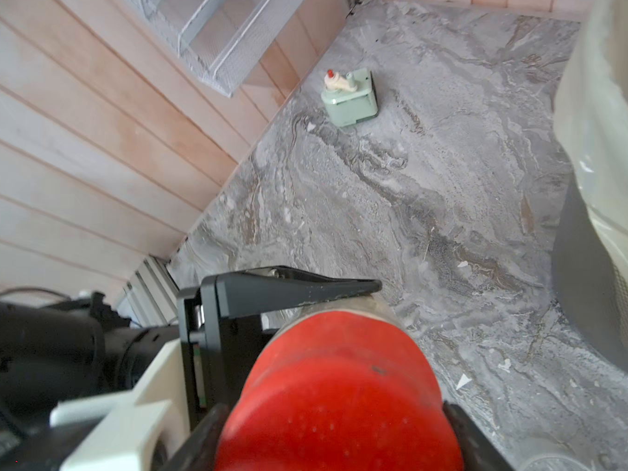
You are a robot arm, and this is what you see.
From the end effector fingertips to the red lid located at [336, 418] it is 28 mm.
